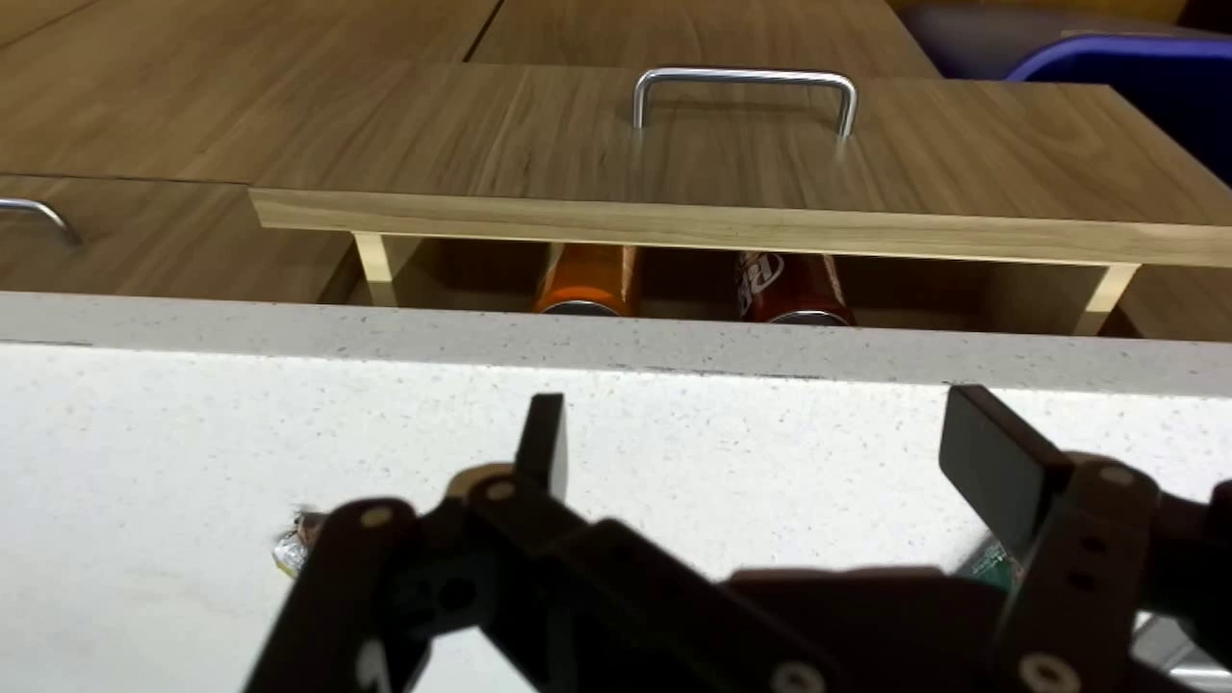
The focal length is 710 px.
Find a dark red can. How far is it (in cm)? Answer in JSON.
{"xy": [789, 290], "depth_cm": 34.5}
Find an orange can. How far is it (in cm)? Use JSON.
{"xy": [597, 292], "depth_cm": 35.1}
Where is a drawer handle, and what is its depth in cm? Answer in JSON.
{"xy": [11, 203], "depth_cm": 40.1}
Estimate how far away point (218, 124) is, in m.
0.532
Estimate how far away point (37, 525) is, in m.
0.390
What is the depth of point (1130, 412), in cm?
30.0
